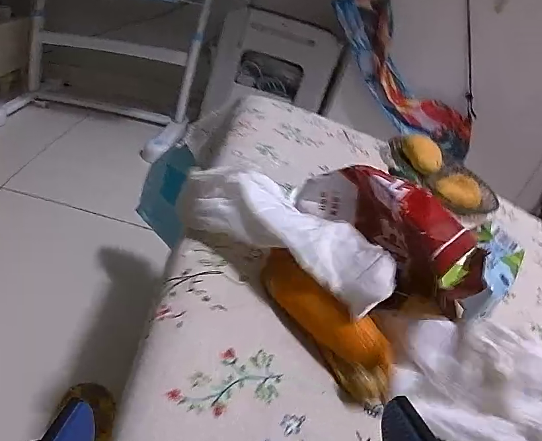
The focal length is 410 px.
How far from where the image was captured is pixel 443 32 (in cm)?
106.5

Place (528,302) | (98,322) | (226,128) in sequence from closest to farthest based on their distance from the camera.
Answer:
(528,302), (226,128), (98,322)

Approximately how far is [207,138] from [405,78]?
887 mm

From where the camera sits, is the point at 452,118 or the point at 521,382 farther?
the point at 452,118

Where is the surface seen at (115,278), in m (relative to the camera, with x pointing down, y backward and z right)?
(0.107, -0.749, -0.303)

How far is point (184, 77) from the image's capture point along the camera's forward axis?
48.55 inches

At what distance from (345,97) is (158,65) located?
65.5 cm

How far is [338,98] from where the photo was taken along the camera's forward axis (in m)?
1.224

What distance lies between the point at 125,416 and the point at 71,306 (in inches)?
24.06

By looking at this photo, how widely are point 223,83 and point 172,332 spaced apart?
1172 millimetres

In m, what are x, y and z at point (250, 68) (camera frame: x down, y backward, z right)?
(-0.472, -1.202, -0.054)

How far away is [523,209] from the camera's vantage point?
4.420 feet

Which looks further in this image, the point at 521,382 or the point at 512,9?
the point at 512,9

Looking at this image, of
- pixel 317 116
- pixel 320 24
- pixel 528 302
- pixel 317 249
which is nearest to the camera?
pixel 317 249

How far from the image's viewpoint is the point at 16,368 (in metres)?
0.521

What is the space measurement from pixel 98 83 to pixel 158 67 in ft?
0.858

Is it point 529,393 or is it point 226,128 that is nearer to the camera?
point 529,393

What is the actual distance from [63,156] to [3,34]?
584 mm

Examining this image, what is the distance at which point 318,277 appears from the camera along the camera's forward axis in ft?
0.638

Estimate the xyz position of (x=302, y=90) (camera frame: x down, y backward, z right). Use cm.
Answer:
(-40.8, -123.0, 10.1)

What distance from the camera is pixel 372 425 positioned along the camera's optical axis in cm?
16.4

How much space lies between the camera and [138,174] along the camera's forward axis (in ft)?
3.498

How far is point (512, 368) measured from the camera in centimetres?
15.5
